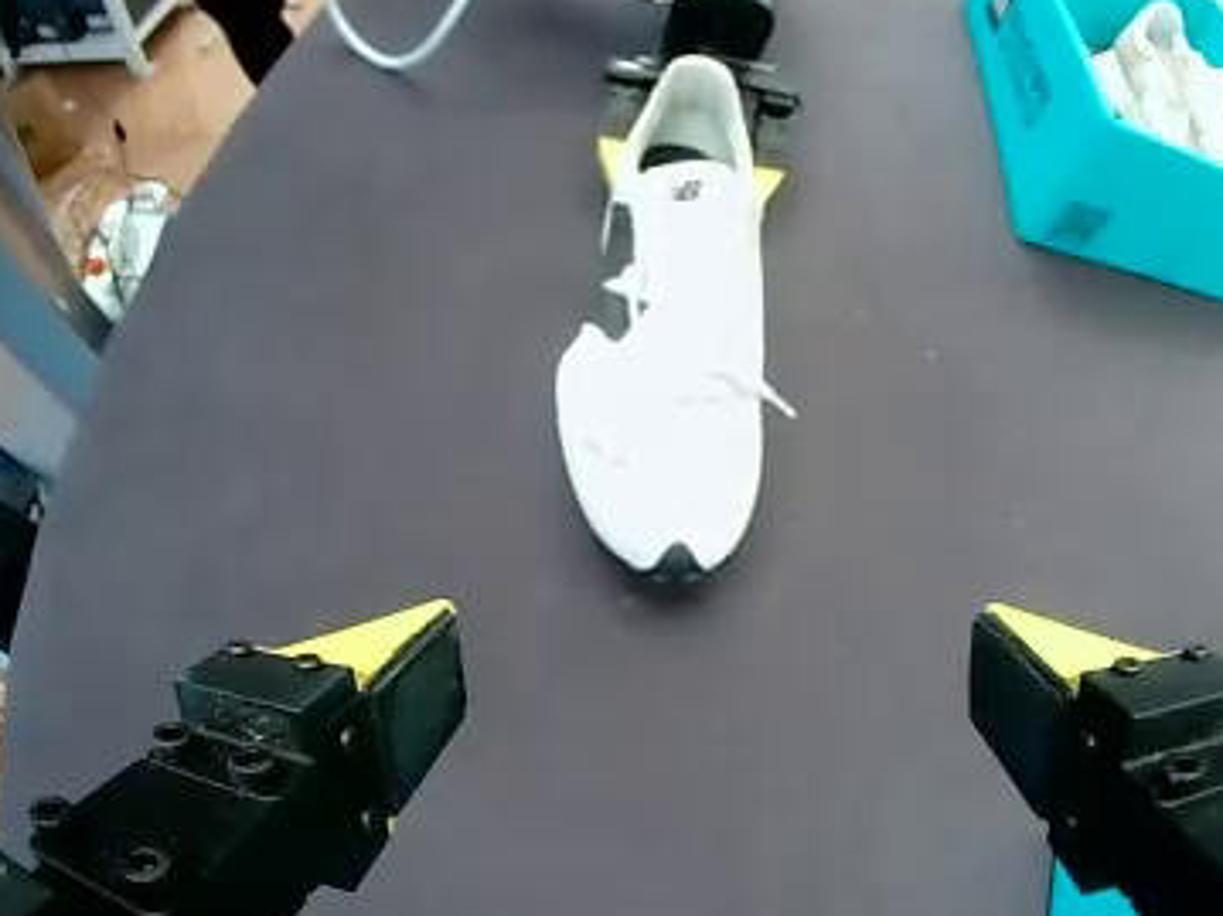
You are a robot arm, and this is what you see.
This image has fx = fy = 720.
Question: Cropping away the upper part of the picture bit by bit, which of the shoe at (659,389) or the shoebox at (1136,202) is the last to remain? Return JSON.
Answer: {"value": "the shoe"}

Question: Which way, left or right in the image, would the shoebox at (1136,202) be shoved if the shoe at (659,389) were pushed straight into it? Return JSON.
Answer: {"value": "right"}

Question: If a tool must reach the shoe at (659,389) from the side not facing the shoebox at (1136,202), is that left or right, from the camera's view? Return JSON.
Answer: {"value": "left"}

Question: With scissors working down from the picture's top, which of the shoe at (659,389) or the shoebox at (1136,202) do they reach first? Return JSON.
Answer: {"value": "the shoebox"}

